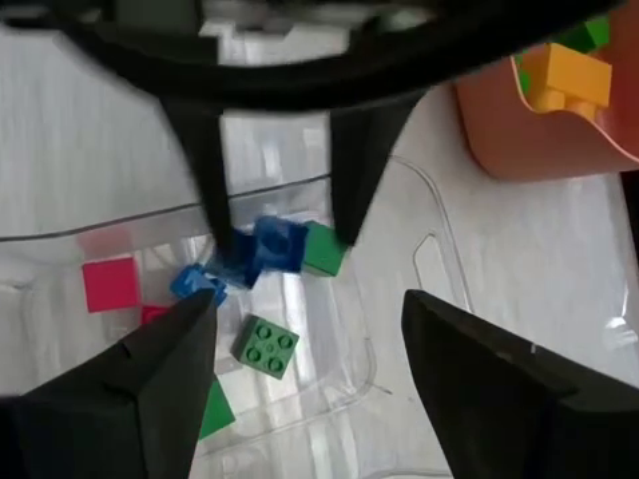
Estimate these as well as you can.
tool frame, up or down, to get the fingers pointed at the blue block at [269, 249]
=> Down
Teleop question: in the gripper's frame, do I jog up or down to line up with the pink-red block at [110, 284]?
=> Down
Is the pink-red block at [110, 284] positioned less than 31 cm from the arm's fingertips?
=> Yep
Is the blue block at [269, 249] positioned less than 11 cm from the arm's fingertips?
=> Nope
